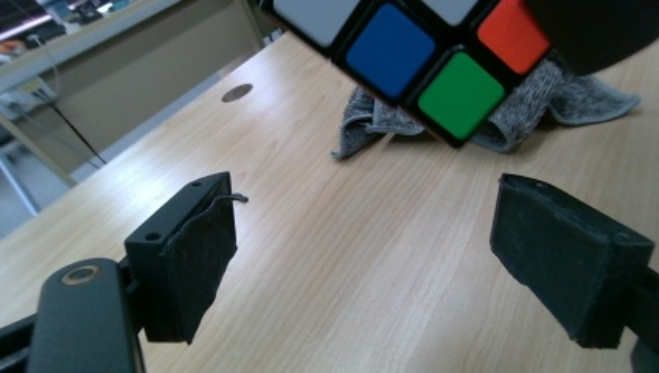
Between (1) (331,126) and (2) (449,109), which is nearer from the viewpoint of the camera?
(2) (449,109)

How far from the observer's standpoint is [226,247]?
0.301ft

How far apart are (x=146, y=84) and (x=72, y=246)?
1333mm

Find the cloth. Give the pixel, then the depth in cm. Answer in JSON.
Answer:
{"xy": [535, 94], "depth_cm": 22.4}

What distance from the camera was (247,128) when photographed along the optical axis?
1.273ft

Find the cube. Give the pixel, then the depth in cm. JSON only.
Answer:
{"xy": [435, 53], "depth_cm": 9.0}

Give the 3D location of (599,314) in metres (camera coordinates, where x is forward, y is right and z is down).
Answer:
(0.067, 0.054, 0.026)

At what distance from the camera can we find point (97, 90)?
1304 mm

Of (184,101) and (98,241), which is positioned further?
(184,101)

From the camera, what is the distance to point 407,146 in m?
0.272

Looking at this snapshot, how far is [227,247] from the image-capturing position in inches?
3.67

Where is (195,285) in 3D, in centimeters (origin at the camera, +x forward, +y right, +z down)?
(7.7, -3.1, 2.3)

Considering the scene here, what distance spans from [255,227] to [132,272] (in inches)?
7.54

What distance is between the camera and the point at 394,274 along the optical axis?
19.3cm

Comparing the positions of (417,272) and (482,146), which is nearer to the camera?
(417,272)

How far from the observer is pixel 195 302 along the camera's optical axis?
0.077 m

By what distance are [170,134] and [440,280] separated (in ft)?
1.310

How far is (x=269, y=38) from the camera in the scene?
1.846 m

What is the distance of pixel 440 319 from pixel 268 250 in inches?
4.83
